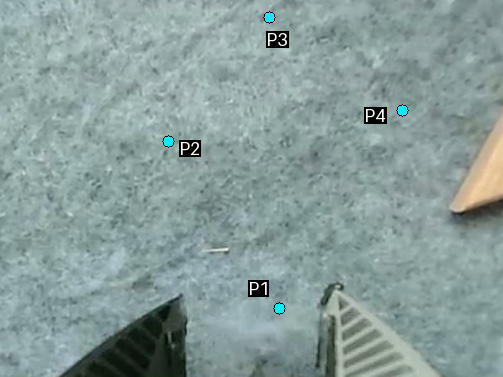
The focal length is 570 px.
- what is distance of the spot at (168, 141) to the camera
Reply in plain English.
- Depth: 13.2 cm.
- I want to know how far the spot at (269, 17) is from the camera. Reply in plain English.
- The spot at (269, 17) sits about 12.8 cm away.
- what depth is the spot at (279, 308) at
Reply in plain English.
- 13.2 cm.
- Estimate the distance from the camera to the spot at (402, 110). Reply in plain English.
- 12.7 cm, roughly.
